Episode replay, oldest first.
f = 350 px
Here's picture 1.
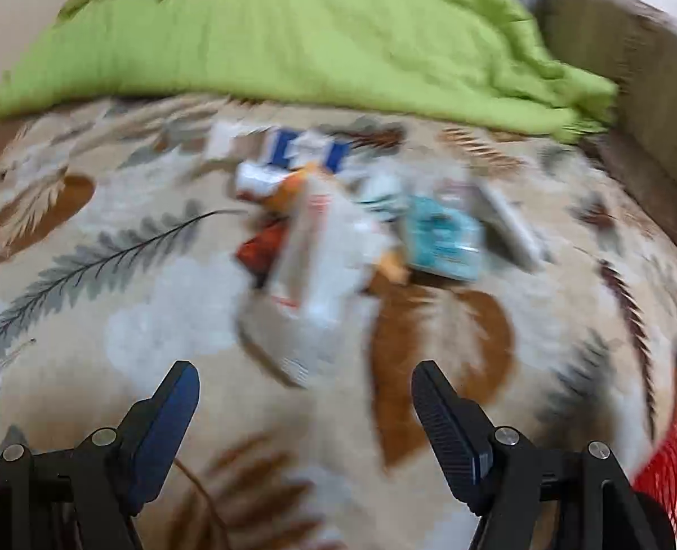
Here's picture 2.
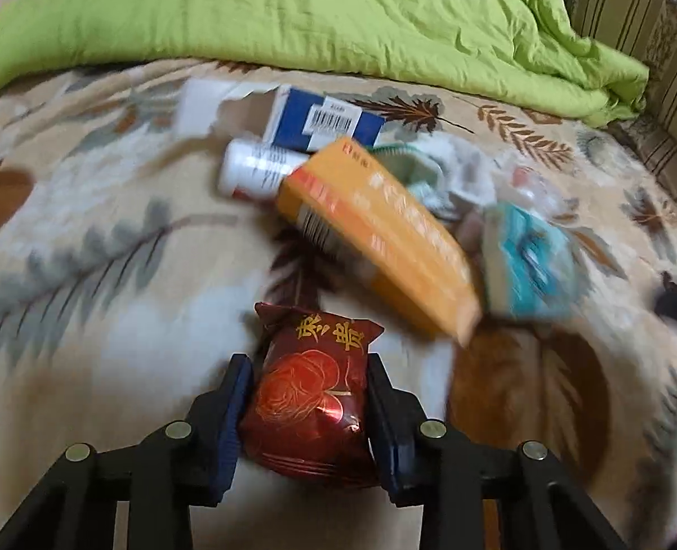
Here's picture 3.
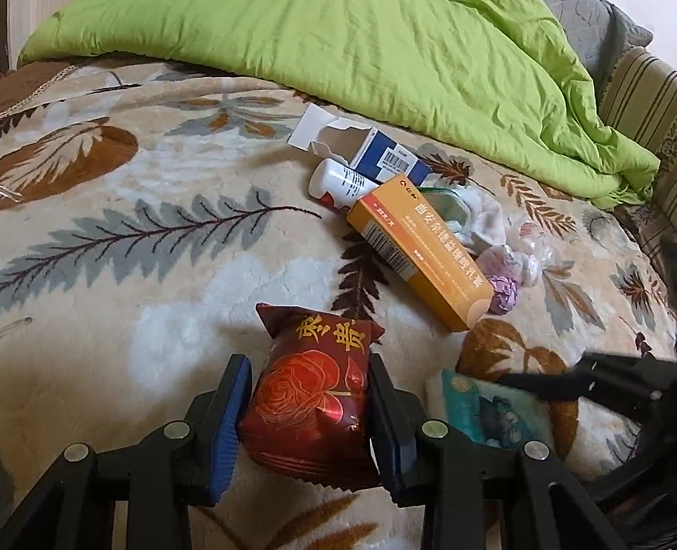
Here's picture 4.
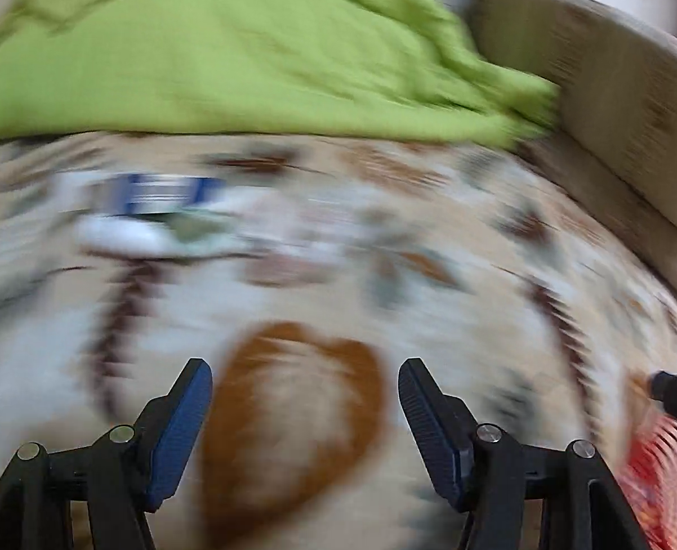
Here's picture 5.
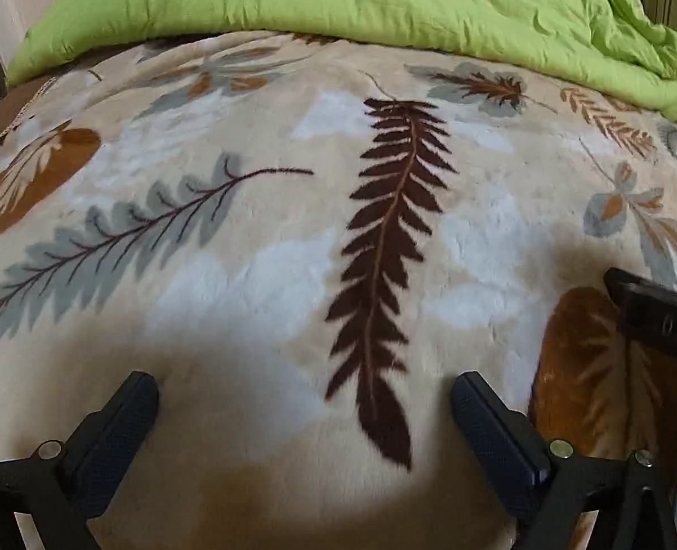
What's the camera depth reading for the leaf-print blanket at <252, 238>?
About 0.140 meters.

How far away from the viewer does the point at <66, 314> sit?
About 0.114 meters.

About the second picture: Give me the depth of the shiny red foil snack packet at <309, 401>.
About 0.093 meters.

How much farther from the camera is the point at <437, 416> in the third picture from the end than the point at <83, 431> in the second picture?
0.054 meters.

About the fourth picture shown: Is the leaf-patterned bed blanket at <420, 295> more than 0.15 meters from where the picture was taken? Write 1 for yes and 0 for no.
1

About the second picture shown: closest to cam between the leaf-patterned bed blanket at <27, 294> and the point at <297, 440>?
The point at <297, 440>.

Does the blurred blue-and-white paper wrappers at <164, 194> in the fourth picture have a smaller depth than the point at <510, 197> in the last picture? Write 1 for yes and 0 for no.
0

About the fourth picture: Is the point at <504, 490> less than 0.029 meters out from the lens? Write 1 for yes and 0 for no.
0

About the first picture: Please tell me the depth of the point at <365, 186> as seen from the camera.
About 0.284 meters.

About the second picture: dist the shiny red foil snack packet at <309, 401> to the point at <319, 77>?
About 0.371 meters.

